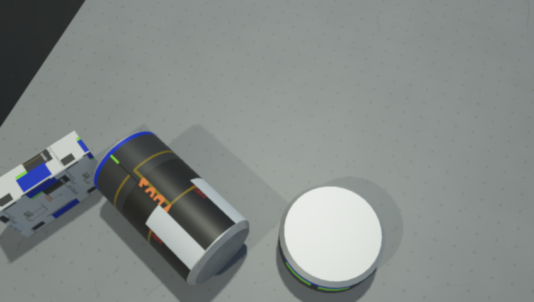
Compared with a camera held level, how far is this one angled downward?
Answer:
64 deg.
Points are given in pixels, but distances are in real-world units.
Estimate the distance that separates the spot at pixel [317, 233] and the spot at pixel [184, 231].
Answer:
4 in.
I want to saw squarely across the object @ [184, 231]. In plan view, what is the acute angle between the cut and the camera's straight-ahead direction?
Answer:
44 deg.
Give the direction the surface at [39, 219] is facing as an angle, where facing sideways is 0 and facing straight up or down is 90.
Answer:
0 deg.
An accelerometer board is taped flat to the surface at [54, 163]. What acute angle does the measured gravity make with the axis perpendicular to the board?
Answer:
0 deg.
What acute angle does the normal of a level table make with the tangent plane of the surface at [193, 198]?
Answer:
70 deg.
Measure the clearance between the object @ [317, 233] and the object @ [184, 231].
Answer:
1 in.
